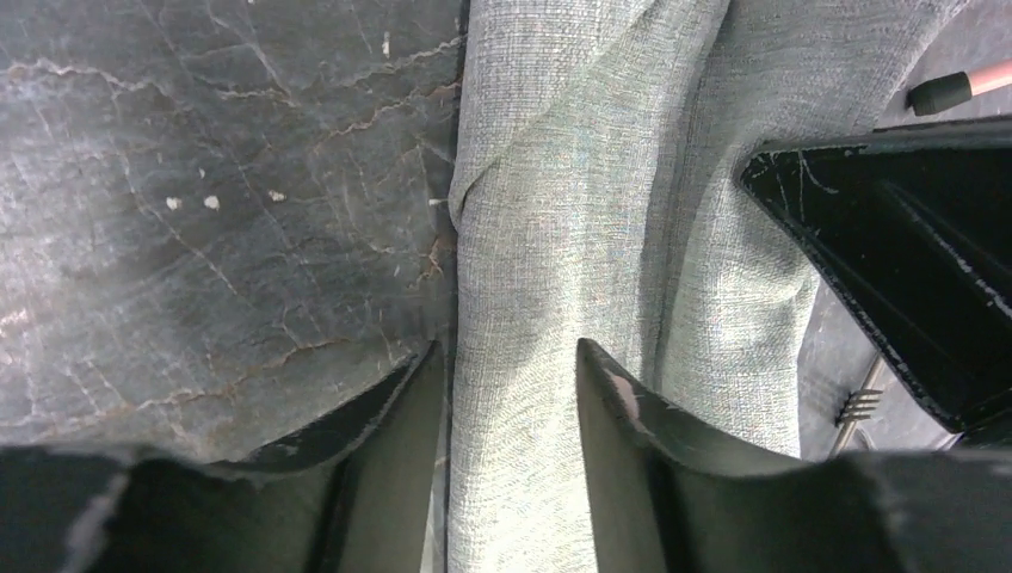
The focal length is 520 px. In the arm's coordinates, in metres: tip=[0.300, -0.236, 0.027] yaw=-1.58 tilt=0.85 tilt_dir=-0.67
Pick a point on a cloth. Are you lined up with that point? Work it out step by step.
Cloth: pixel (627, 94)
Spot straight below the gripper: (502, 349)
Offset right in the picture ~ 0.046 m
Offset up in the picture ~ 0.073 m
Picture right, in the arm's axes = (cos(yaw), sin(yaw)) = (cos(-1.58), sin(-1.58)) = (-0.009, -1.000)
Picture up, in the arm's axes = (-sin(yaw), cos(yaw)) = (1.000, -0.009)
Move = offset right * picture right + offset up * picture up = 0.046 * (-0.009, -1.000) + 0.073 * (1.000, -0.009) = (0.073, -0.047) m
New position = tip + move = (0.300, -0.236) + (0.073, -0.047) = (0.373, -0.283) m
Distance to move = sqrt(0.073**2 + (-0.047)**2) = 0.087 m
Lined up (within 0.02 m)? 0.087 >= 0.02, so no
